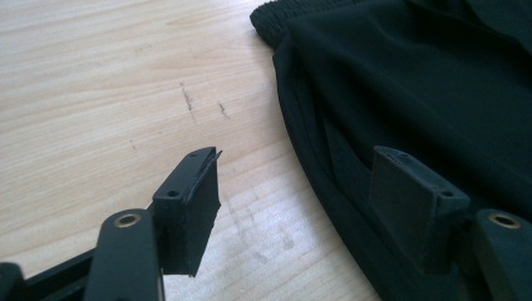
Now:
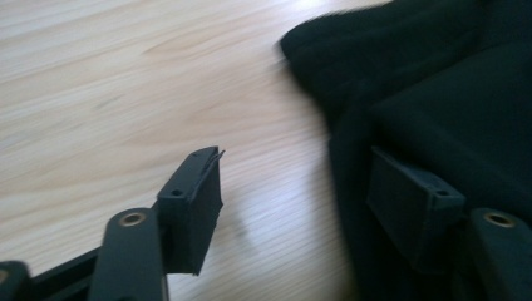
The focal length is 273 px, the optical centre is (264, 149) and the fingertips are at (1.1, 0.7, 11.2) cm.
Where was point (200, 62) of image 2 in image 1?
[202, 28]
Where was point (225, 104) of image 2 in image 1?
[216, 50]
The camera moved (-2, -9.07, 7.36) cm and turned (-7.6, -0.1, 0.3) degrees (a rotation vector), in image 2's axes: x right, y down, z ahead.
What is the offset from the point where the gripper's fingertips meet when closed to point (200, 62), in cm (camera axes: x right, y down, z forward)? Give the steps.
In image 1: (202, 28)
Lens distortion: small
Without the rotation = (202, 28) rotated by (7.6, 0.1, -0.3) degrees = (197, -18)
Disparity in y = -18 − 62 = -80 px
Pixels from centre = -18 − 149 = -167 px
Depth = (focal length × move down − pixels from centre × move ahead) / disparity = (273 × (-9.07) − (-167) × 7.36) / (-80) = (-2476.11 − (-1229.12)) / (-80) = -1246.99 / (-80) = 15.6 cm
Right of the camera = (x − centre x) × depth / focal length = (200 − 264) × 15.6 / 273 = -3.7 cm
Down from the camera = (y − centre y) × depth / focal length = (62 − 149) × 15.6 / 273 = -5.0 cm
Offset = (right, down, depth) − fingertips = (-3.7, -5.0, 15.6) − (1.1, 0.7, 11.2) = (-4.8, -5.7, 4.4) cm
Between the fingers? no
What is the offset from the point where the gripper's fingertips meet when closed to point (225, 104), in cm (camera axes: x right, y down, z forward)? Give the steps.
In image 1: (216, 50)
Lens distortion: small
Without the rotation = (216, 50) rotated by (7.6, 0.1, -0.3) degrees = (213, 7)
Disparity in y = 7 − 104 = -97 px
Pixels from centre = 7 − 149 = -142 px
Depth = (focal length × move down − pixels from centre × move ahead) / disparity = (273 × (-9.07) − (-142) × 7.36) / (-97) = (-2476.11 − (-1045.12)) / (-97) = -1430.99 / (-97) = 14.8 cm
Right of the camera = (x − centre x) × depth / focal length = (225 − 264) × 14.8 / 273 = -2.1 cm
Down from the camera = (y − centre y) × depth / focal length = (104 − 149) × 14.8 / 273 = -2.4 cm
Offset = (right, down, depth) − fingertips = (-2.1, -2.4, 14.8) − (1.1, 0.7, 11.2) = (-3.2, -3.1, 3.6) cm
Between the fingers? no
